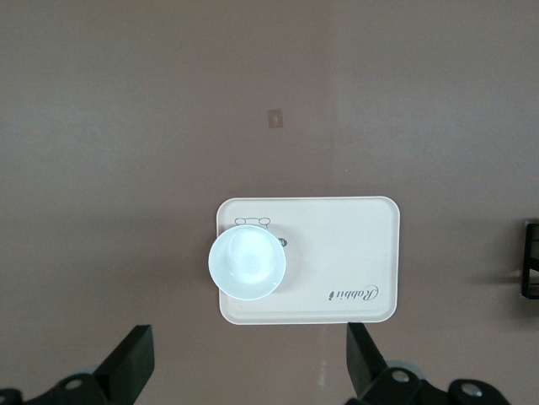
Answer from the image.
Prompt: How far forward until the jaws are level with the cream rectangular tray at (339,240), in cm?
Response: Still 39.0 centimetres.

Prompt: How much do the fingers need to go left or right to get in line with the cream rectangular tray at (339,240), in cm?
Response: My estimate is 12.5 centimetres right.

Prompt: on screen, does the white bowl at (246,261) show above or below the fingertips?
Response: The white bowl at (246,261) appears above the fingertips in the camera image.

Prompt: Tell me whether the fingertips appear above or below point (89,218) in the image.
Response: In the image, the fingertips are below point (89,218).

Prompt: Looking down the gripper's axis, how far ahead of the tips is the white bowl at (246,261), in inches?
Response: That'd be 14.8 inches.

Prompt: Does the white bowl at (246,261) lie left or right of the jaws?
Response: Hmm, left.

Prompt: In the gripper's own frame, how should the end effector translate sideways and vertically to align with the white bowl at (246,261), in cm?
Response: You'd move 3.3 centimetres left and 6.2 centimetres down.

